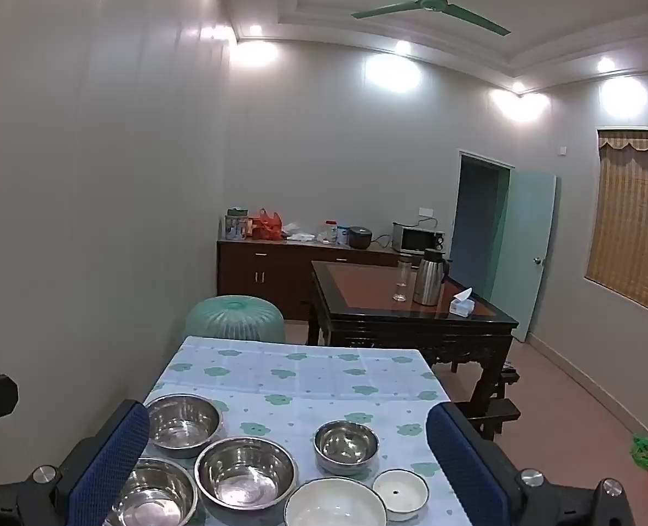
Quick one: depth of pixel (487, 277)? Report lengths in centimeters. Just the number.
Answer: 404
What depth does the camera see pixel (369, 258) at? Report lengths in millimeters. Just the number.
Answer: 3318
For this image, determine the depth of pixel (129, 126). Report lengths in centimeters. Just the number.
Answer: 103
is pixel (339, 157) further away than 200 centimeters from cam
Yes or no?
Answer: Yes
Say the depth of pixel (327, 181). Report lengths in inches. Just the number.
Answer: 137
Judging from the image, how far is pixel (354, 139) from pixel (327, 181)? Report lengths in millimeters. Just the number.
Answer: 565
